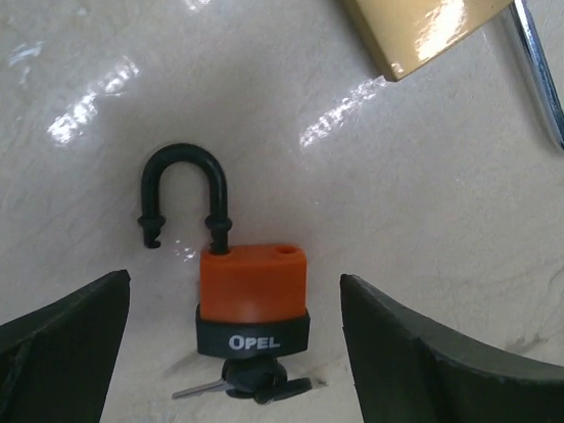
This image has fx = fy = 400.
Q1. What's the approach distance from the fingertips to the black hooked shackle located at (182, 151)? Give it in millimeters.
A1. around 33 millimeters

Q2. What's the horizontal offset of the orange-and-black padlock located at (252, 314) from the tool tip in this view? Give it in millimeters.
A2. 7 millimeters to the right

Q3. What distance is the orange-and-black padlock located at (252, 314) from the camera at? Give it in millimeters.
A3. around 154 millimeters

